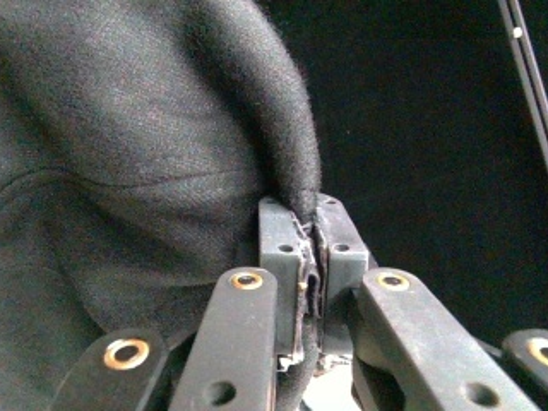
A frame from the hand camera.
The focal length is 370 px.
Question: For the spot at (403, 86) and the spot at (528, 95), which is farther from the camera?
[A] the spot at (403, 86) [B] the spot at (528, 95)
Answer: A

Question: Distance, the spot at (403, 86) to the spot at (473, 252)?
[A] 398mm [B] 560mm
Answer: B

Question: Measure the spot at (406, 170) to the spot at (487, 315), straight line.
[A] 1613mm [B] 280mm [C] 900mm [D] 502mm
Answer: D

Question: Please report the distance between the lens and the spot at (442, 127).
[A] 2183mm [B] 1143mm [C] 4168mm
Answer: B

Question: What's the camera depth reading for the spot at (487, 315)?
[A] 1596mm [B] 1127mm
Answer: B

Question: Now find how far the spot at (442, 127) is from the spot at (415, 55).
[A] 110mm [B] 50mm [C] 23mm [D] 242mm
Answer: D

